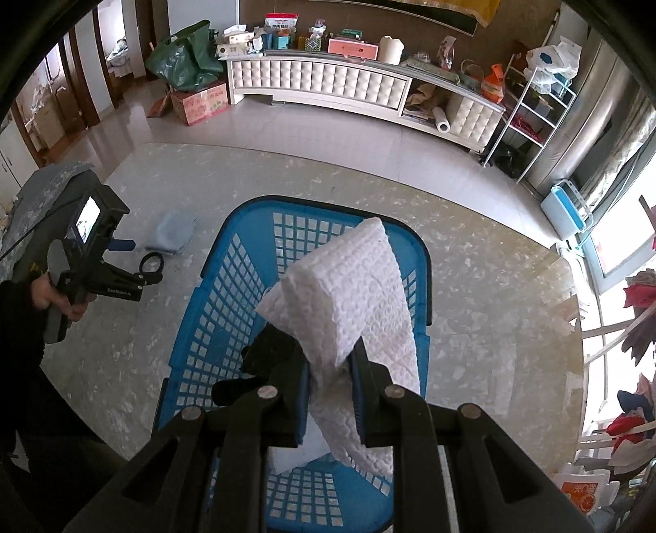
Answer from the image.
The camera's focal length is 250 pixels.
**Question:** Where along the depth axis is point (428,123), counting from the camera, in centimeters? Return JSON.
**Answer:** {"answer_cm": 121.4}

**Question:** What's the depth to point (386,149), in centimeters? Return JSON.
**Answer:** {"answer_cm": 116.8}

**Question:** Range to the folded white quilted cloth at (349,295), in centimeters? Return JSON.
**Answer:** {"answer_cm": 10.8}

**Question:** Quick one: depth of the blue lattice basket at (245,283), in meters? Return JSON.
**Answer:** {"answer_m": 0.238}

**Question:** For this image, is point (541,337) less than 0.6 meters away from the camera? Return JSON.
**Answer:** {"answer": true}

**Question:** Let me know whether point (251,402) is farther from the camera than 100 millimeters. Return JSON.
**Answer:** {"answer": false}

